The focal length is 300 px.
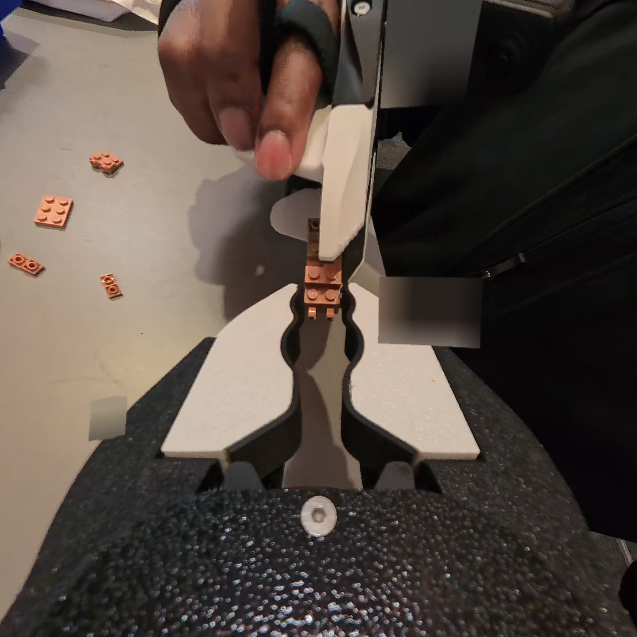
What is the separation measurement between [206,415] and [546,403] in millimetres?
244

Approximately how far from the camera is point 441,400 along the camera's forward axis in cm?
7.4

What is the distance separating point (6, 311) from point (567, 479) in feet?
1.275

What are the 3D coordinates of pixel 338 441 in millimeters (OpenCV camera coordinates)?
(14, 91, 223)

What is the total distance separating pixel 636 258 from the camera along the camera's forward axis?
0.167 m

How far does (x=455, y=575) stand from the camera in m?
0.043

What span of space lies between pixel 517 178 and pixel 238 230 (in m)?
0.218

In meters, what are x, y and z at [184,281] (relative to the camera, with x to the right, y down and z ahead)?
(-0.102, -0.029, 0.228)

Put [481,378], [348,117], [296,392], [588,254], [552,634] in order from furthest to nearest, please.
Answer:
1. [481,378]
2. [588,254]
3. [348,117]
4. [296,392]
5. [552,634]

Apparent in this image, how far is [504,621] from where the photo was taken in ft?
0.130

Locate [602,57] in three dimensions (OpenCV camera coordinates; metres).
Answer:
(0.167, -0.153, 0.170)

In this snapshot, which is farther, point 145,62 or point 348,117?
point 145,62

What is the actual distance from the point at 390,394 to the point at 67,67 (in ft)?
1.272

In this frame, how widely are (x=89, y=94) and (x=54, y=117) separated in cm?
4.2

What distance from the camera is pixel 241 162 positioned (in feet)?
0.956

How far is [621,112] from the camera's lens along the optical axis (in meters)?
0.161

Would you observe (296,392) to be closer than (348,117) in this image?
Yes

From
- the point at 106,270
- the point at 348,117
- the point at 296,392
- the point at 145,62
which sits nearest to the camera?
the point at 296,392

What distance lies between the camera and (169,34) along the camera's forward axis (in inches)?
4.32

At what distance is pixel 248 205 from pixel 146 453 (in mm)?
252

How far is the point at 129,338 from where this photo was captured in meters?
0.201

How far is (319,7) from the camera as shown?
0.383ft

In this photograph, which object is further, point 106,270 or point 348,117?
point 106,270
